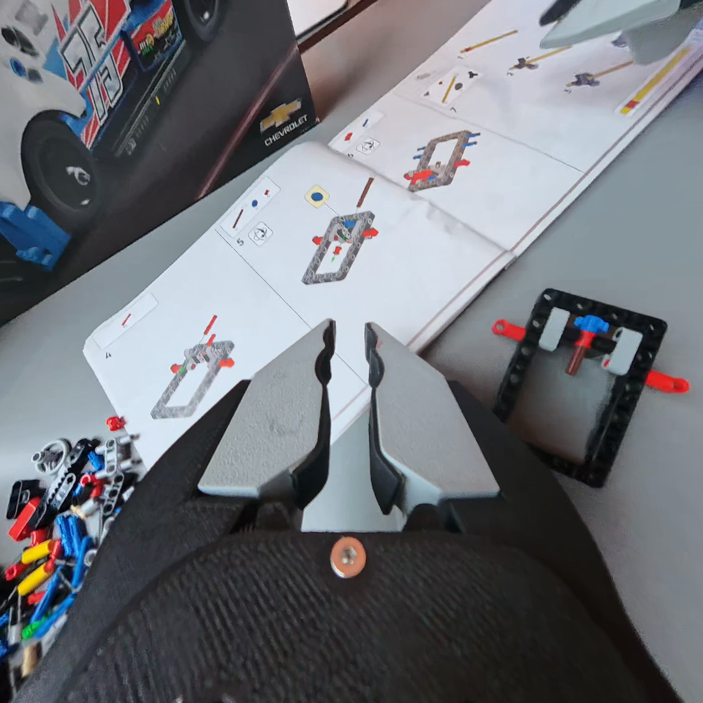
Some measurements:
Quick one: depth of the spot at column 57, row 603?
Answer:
~16.6 cm
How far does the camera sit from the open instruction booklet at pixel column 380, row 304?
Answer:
~19.7 cm
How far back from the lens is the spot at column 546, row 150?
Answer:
~21.8 cm
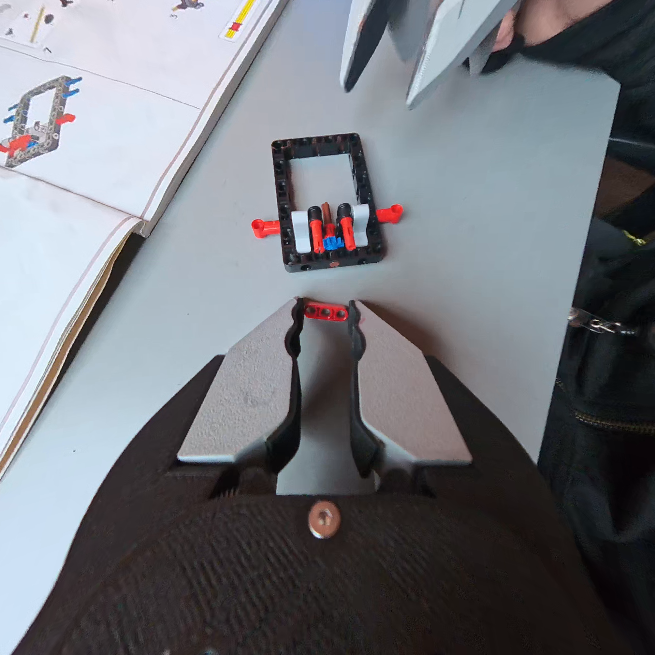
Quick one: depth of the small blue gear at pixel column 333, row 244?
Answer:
~15.1 cm
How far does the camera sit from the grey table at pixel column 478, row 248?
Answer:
~16.5 cm
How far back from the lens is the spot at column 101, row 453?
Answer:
~13.4 cm
